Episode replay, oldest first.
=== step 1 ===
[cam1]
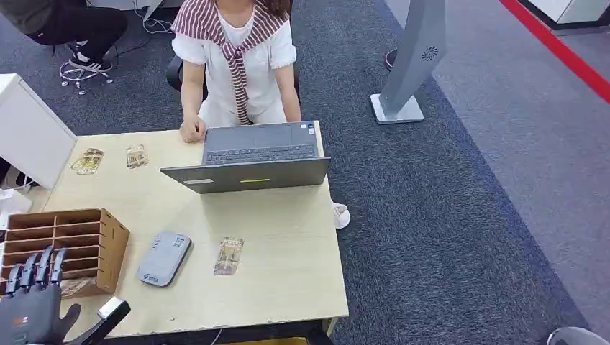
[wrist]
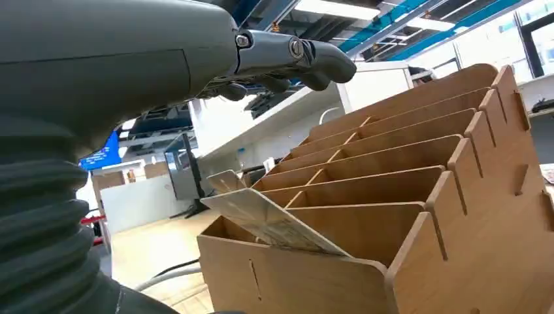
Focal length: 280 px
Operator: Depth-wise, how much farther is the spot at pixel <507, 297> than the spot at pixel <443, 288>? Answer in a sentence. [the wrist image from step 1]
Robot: The depth gap between the spot at pixel <443, 288> and the farther spot at pixel <507, 297> is 2.5 centimetres.
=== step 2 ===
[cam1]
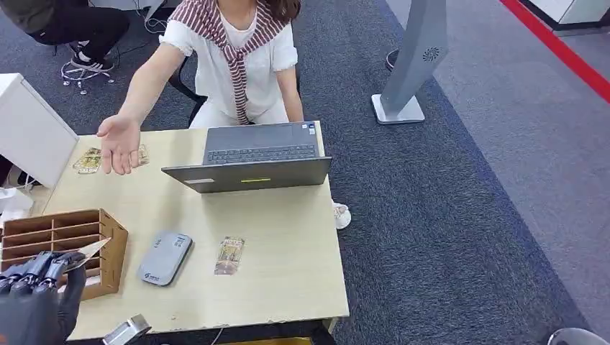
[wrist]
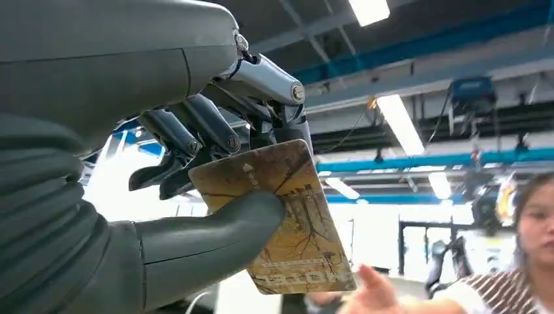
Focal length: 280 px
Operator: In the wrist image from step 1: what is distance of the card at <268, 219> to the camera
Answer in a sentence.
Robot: The card at <268, 219> lies at roughly 11.0 centimetres from the camera.
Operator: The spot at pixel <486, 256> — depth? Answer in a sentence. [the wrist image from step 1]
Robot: Looking through the camera, the spot at pixel <486, 256> is about 11.6 centimetres away.
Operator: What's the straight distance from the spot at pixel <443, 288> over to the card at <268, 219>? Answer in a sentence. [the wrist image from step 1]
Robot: Going straight from the spot at pixel <443, 288> to the card at <268, 219> covers 6.6 centimetres.
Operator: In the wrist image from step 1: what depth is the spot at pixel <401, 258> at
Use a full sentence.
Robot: The distance between the camera and the spot at pixel <401, 258> comes out to 8.9 centimetres.
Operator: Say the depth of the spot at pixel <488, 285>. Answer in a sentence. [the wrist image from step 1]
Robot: From where the picture was taken, the spot at pixel <488, 285> is about 11.4 centimetres away.
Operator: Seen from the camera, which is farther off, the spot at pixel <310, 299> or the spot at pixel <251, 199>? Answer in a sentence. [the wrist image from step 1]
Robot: When the spot at pixel <310, 299> and the spot at pixel <251, 199> are compared by camera distance, the farther is the spot at pixel <310, 299>.
